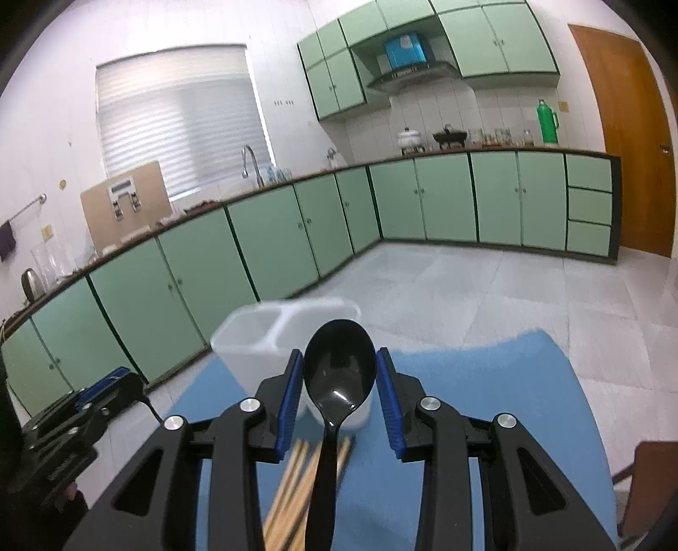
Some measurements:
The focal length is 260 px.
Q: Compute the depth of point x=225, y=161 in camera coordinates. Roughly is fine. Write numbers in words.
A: Six feet
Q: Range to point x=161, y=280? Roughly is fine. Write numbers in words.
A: Four feet
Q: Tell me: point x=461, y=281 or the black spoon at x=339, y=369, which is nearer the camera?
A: The black spoon at x=339, y=369
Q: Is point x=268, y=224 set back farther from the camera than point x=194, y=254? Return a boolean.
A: True
